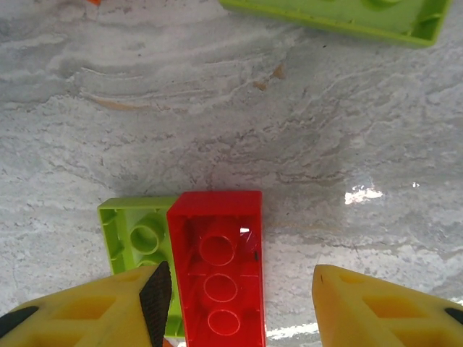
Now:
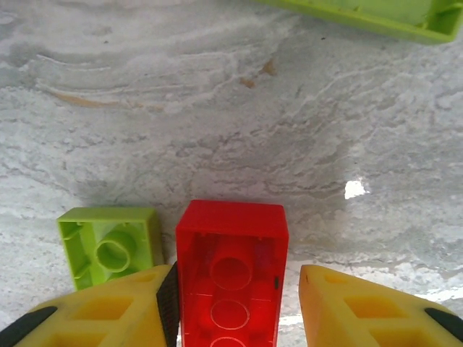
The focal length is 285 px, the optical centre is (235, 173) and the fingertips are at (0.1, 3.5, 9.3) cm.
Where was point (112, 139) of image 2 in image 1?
[143, 137]
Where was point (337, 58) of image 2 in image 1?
[337, 62]
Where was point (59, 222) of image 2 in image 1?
[99, 209]
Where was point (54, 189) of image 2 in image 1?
[92, 183]
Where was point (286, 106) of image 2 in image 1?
[294, 105]
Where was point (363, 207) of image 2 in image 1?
[365, 193]
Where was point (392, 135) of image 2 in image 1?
[388, 128]
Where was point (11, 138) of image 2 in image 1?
[57, 139]
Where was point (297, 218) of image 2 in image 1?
[306, 205]
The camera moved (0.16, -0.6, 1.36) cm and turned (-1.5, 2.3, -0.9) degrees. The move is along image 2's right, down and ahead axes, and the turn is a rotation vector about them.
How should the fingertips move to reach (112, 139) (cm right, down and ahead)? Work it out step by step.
Match in image 1: (143, 137)
Lens distortion: small
Without the rotation = (143, 137) rotated by (1.5, -2.3, 0.9) degrees = (130, 127)
Disparity in x = 130 − 112 = 18 px
Pixels from centre = 130 − 235 = -105 px
Depth = (focal length × move right − pixels from centre × move ahead) / disparity = (285 × 0.16 − (-105) × 1.36) / 18 = (45.6 − (-142.8)) / 18 = 188.4 / 18 = 10.5 cm
Right of the camera = (x − centre x) × depth / focal length = (112 − 235) × 10.5 / 285 = -4.5 cm
Down from the camera = (y − centre y) × depth / focal length = (139 − 173) × 10.5 / 285 = -1.3 cm
From the fingertips = (right, down, depth) − fingertips = (-4.5, -1.3, 10.5) − (0.1, 3.5, 9.3) = (-4.6, -4.8, 1.2) cm
Would the fingertips close on that exact spot? no
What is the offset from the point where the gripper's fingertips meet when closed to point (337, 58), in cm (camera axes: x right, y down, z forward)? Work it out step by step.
Match in image 1: (337, 62)
Lens distortion: small
Without the rotation = (337, 62) rotated by (1.5, -2.3, 0.9) degrees = (327, 56)
Disparity in x = 327 − 337 = -10 px
Pixels from centre = 327 − 235 = 92 px
Depth = (focal length × move right − pixels from centre × move ahead) / disparity = (285 × 0.16 − 92 × 1.36) / (-10) = (45.6 − 125.12) / (-10) = -79.52 / (-10) = 8.0 cm
Right of the camera = (x − centre x) × depth / focal length = (337 − 235) × 8.0 / 285 = 2.9 cm
Down from the camera = (y − centre y) × depth / focal length = (58 − 173) × 8.0 / 285 = -3.2 cm
From the fingertips = (right, down, depth) − fingertips = (2.9, -3.2, 8.0) − (0.1, 3.5, 9.3) = (2.8, -6.7, -1.3) cm
Would the fingertips close on that exact spot? no
